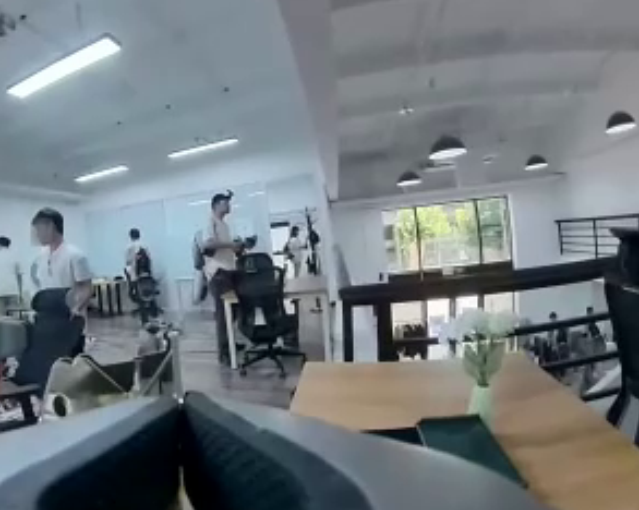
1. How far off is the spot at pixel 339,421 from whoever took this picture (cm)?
84.2 centimeters
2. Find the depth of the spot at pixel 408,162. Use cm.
747.1 centimeters
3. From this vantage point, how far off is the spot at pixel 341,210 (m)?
7.780 meters
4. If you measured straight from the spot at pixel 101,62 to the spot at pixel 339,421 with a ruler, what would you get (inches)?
166.4 inches
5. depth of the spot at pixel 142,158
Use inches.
199.2 inches
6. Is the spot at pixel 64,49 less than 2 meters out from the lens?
No
